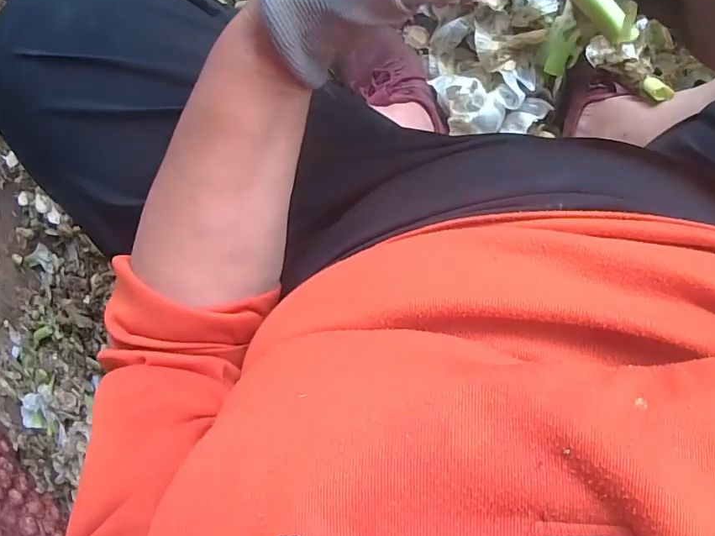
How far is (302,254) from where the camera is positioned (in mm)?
293

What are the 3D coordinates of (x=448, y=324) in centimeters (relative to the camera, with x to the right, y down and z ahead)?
(3.1, 1.9, 17.6)

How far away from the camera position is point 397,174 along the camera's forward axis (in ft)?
0.87

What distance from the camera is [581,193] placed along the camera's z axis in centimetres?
21.4

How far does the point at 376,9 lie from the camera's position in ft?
0.63

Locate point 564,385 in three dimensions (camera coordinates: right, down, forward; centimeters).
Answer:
(5.7, 3.4, 13.6)

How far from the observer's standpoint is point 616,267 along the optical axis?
0.565 feet

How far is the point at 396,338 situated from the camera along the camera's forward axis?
17.9 cm

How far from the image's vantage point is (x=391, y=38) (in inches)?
20.75

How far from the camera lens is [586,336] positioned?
156 mm

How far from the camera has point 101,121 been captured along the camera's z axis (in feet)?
0.84
